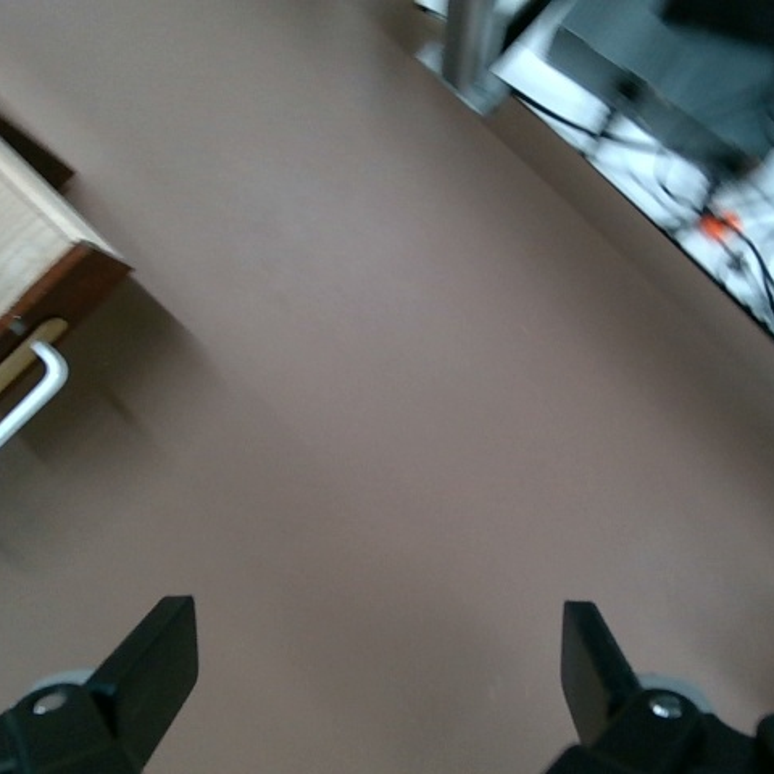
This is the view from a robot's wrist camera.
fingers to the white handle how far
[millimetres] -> 384 mm
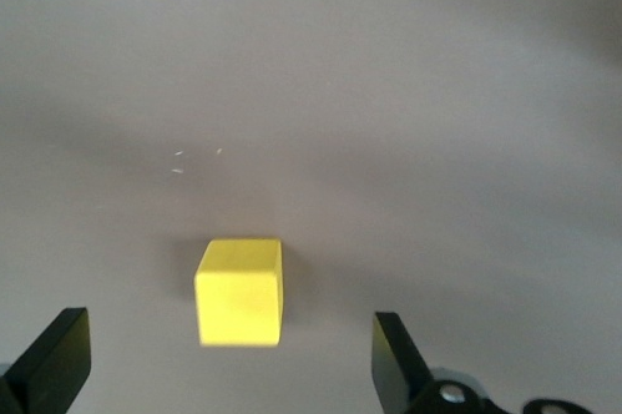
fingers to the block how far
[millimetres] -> 123 mm
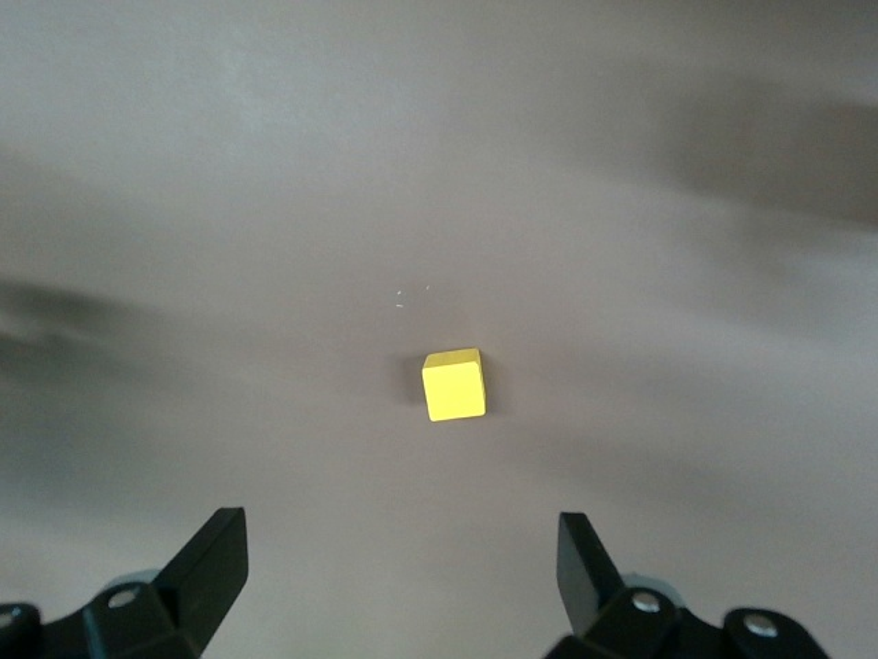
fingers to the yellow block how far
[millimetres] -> 293 mm
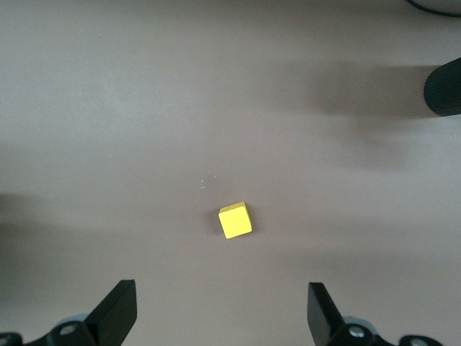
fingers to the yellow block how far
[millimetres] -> 363 mm
